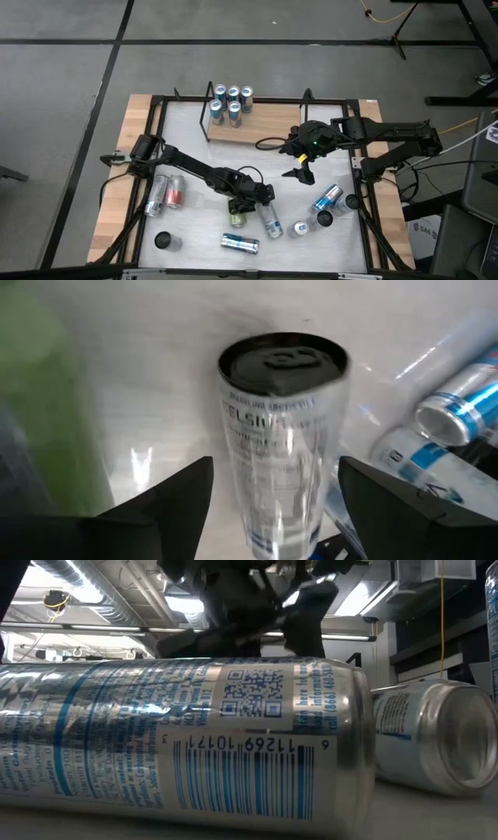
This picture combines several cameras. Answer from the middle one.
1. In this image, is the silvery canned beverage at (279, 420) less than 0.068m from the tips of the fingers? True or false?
true
